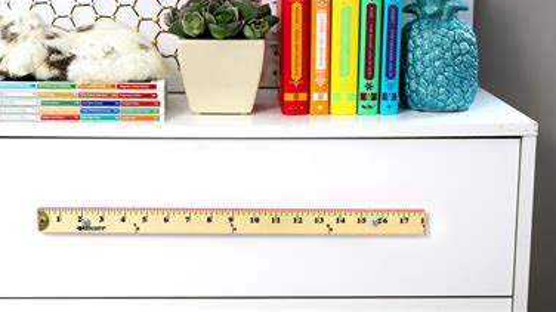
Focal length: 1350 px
The estimated width of the white ceramic planter at <221, 74> is 0.09 meters.
At its longest, the wooden ruler at <235, 222> measures roughly 0.46 meters.
